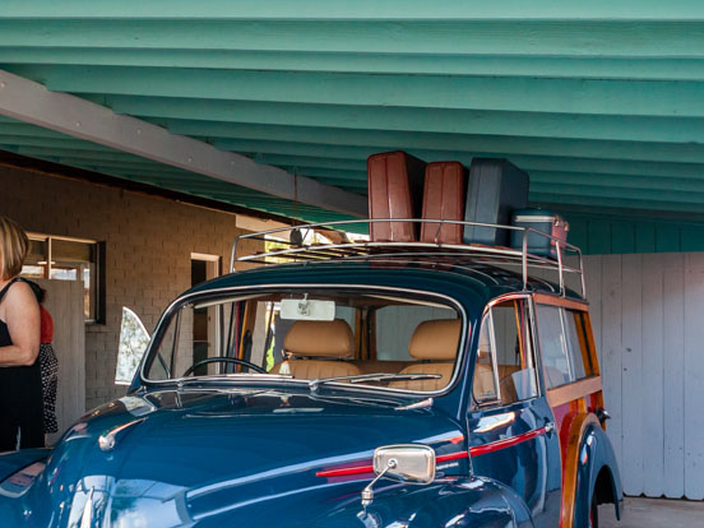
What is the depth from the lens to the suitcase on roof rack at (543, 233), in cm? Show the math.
Opposite edges: (511, 233), (567, 233)
True span parallel to the image plane ≈ 31.1 cm
Span in pixels = 567 − 511 = 56 px
Focal length ≈ 1030 px
Depth = focal length × true span / span in pixels = 1030 × 31.1 / 56 = 572.0 cm
